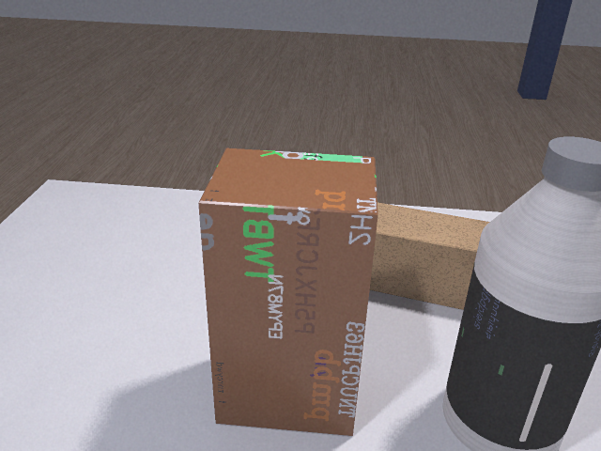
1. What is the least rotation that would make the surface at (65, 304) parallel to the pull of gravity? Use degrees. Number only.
90
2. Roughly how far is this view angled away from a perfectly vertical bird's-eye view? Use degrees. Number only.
59
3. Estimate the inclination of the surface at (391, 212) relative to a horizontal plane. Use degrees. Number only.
0
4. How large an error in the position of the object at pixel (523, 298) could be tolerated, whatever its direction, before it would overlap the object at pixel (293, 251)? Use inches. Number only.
2
